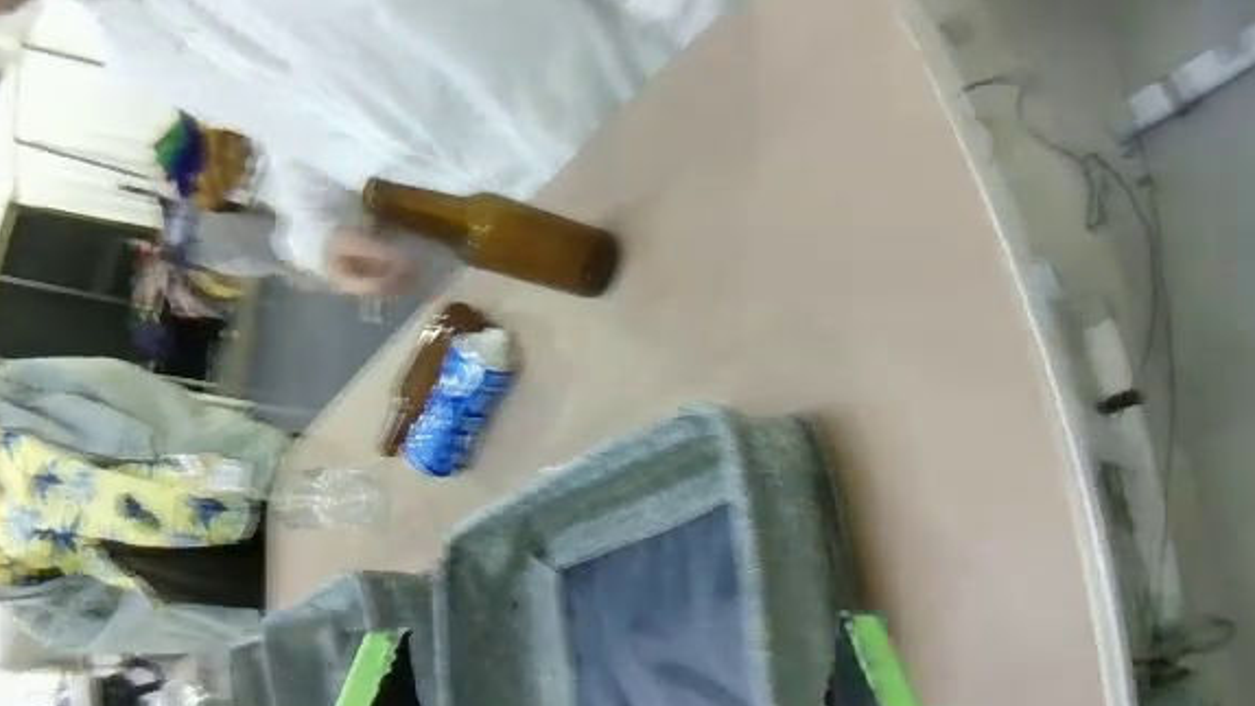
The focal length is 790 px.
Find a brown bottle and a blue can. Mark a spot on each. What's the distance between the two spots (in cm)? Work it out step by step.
Brown bottle: at (499, 234), depth ≈ 51.7 cm
Blue can: at (473, 379), depth ≈ 64.6 cm
Gap across the image ≈ 9.9 cm
Depth gap = 64.6 - 51.7 = 12.9 cm
Distance = √(gap across the image² + depth gap²) = √(9.9² + 12.9²) = 16.3 cm
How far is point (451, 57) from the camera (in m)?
0.571
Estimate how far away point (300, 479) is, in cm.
112.6
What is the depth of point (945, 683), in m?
0.326
